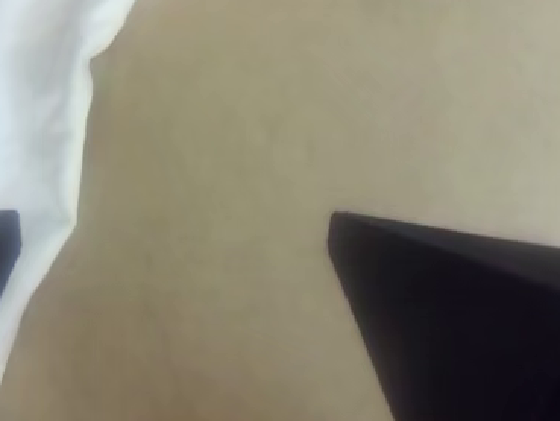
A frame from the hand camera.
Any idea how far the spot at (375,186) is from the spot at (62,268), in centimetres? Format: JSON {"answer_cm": 13.5}
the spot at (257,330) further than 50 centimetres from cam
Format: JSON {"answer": false}
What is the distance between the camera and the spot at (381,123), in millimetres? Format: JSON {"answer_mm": 176}
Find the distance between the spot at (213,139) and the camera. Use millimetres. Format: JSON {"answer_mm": 193}
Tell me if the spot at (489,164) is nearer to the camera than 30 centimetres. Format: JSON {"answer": true}
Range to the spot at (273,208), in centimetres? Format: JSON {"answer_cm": 18.8}
